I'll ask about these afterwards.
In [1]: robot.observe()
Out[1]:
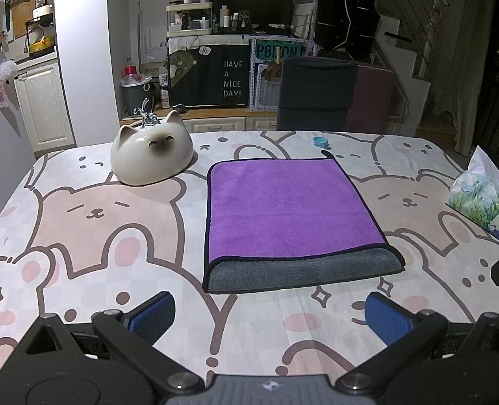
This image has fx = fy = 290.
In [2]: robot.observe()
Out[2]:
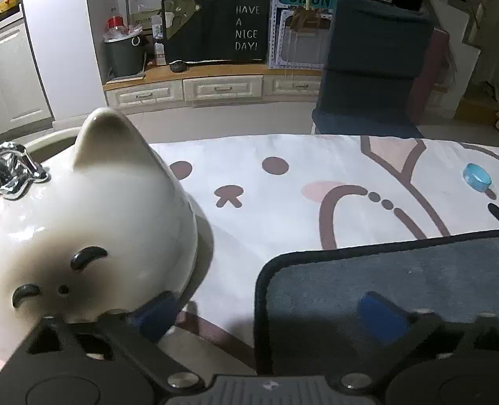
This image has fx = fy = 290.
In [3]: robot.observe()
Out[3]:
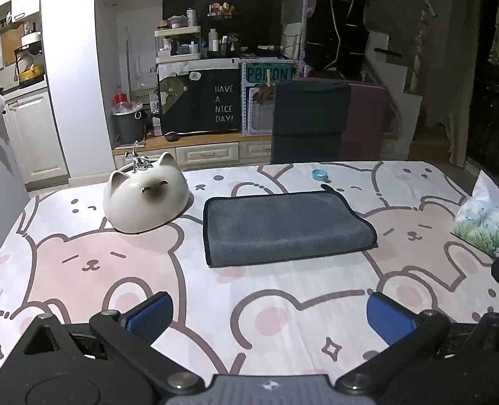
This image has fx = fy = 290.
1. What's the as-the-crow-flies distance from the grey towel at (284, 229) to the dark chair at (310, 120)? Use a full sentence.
The segment joining the grey towel at (284, 229) and the dark chair at (310, 120) has a length of 0.94 m.
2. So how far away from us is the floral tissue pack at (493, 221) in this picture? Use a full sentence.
The estimated depth of the floral tissue pack at (493, 221) from the camera is 0.45 m.
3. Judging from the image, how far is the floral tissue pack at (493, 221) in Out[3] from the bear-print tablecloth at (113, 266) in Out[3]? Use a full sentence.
The floral tissue pack at (493, 221) in Out[3] and the bear-print tablecloth at (113, 266) in Out[3] are 0.74 m apart.
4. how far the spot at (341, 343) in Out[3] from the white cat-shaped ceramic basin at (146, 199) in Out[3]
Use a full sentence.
The white cat-shaped ceramic basin at (146, 199) in Out[3] lies at a distance from the spot at (341, 343) in Out[3] of about 0.40 m.
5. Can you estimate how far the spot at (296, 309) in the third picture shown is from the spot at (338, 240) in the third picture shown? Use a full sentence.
In the real scene, the spot at (338, 240) in the third picture shown and the spot at (296, 309) in the third picture shown are separated by 0.15 m, point to point.
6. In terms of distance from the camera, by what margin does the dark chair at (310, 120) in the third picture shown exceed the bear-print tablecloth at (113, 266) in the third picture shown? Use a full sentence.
From the viewpoint, the dark chair at (310, 120) in the third picture shown is farther than the bear-print tablecloth at (113, 266) in the third picture shown by approximately 0.87 m.
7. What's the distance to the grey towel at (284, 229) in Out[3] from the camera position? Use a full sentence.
Seen from the camera, the grey towel at (284, 229) in Out[3] lies at a depth of 0.53 m.
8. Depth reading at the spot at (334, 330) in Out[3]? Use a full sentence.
Seen from the camera, the spot at (334, 330) in Out[3] lies at a depth of 0.36 m.
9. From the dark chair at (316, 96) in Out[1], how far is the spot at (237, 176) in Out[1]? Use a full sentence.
The dark chair at (316, 96) in Out[1] and the spot at (237, 176) in Out[1] sit about 0.94 m from each other.
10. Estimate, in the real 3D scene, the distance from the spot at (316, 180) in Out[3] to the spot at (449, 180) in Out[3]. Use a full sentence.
The direct distance between the spot at (316, 180) in Out[3] and the spot at (449, 180) in Out[3] works out to 0.44 m.
